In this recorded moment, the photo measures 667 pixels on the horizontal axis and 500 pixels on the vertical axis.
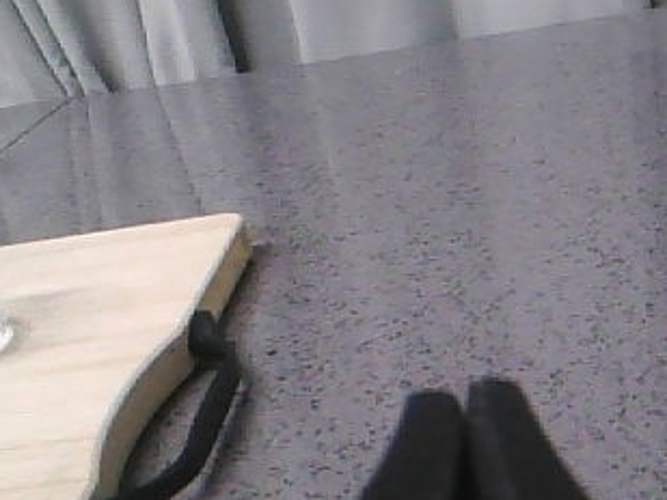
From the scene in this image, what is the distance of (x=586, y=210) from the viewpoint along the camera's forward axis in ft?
1.36

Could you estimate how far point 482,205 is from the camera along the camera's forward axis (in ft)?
1.45

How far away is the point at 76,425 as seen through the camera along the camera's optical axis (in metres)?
0.32

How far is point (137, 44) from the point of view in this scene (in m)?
0.78

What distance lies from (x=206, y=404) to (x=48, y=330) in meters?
0.09

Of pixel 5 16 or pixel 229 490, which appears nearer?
pixel 229 490

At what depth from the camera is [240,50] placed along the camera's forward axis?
0.77m

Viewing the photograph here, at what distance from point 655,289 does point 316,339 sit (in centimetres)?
11.6

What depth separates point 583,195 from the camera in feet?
1.41

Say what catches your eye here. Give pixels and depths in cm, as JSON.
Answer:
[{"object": "black strap handle", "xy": [212, 425], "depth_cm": 31.4}]

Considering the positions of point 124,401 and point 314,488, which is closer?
point 314,488

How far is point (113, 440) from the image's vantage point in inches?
12.27

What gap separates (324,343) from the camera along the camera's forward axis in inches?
14.31

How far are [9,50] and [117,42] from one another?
0.242 ft

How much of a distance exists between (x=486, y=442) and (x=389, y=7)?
26.14 inches

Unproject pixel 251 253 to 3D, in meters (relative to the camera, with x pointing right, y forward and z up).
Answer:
(-0.033, 0.444, -0.001)

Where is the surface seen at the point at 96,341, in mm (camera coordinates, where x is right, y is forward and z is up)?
(-77, 364, -29)

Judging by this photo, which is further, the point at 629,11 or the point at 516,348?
the point at 629,11
